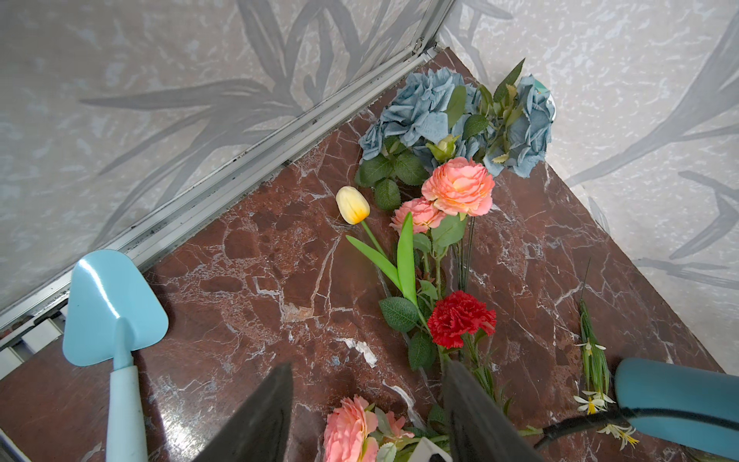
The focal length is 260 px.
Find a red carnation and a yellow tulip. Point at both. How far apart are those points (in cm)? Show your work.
Red carnation: pixel (462, 318), depth ≈ 26.7 cm
Yellow tulip: pixel (352, 205), depth ≈ 31.3 cm
Offset across the image ≈ 16.2 cm
Depth offset = 31.3 − 26.7 = 4.6 cm
Total distance = √(offset across the image² + depth offset²) = √(16.2² + 4.6²) = 16.8 cm
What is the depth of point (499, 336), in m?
0.367
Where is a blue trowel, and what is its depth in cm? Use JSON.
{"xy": [114, 307], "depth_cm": 22.8}
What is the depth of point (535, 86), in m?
0.287
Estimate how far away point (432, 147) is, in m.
0.320
